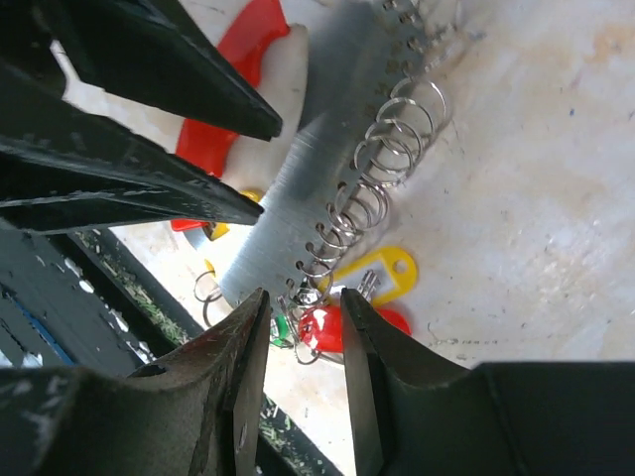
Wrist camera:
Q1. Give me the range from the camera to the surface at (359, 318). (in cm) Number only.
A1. 10.7

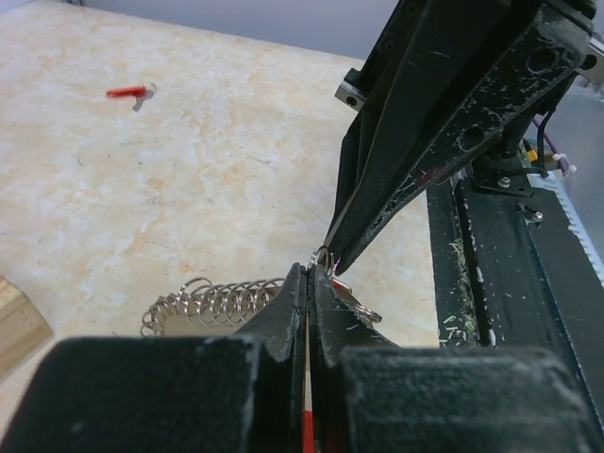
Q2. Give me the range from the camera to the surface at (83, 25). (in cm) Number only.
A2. 61.7

